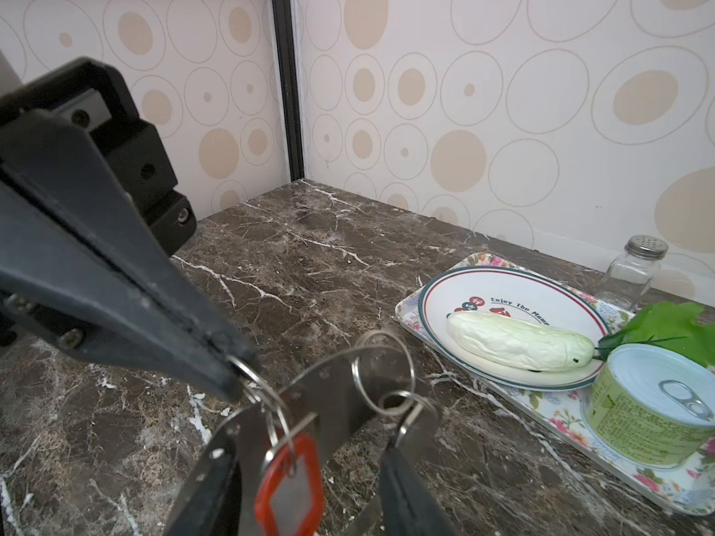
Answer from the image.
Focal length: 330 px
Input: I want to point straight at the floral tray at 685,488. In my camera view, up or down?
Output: Down
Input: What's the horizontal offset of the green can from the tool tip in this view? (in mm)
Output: Right: 266 millimeters
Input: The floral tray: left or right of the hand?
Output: Right
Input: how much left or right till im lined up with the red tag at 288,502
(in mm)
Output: Left: 6 millimeters
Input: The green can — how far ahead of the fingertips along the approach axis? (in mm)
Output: 126 millimeters
